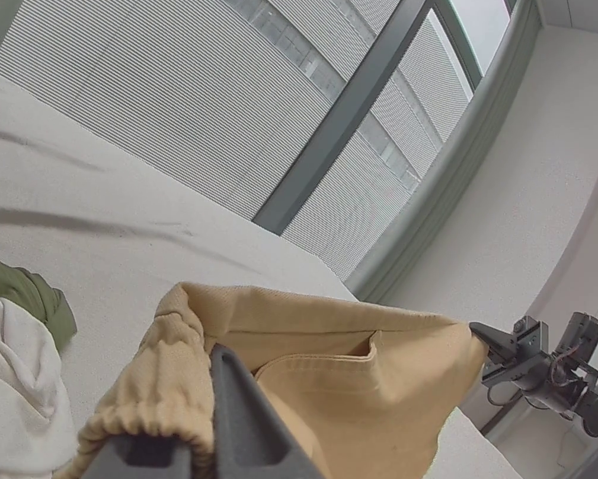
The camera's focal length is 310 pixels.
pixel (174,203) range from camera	0.763 m.
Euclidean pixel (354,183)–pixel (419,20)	0.902 m.
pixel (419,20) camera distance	1.341 m.
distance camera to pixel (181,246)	0.561 m.
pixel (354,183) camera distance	1.640 m.
